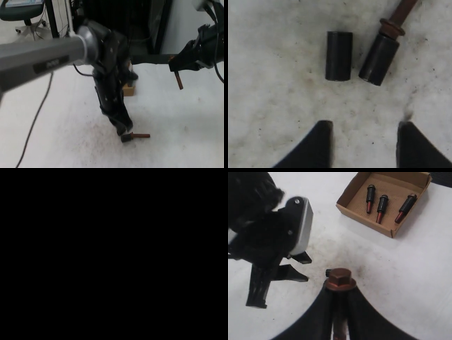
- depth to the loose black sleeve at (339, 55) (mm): 175
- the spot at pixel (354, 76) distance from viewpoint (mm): 194
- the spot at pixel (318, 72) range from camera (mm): 192
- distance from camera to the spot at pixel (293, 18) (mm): 184
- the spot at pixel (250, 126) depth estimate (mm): 197
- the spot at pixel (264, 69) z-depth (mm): 189
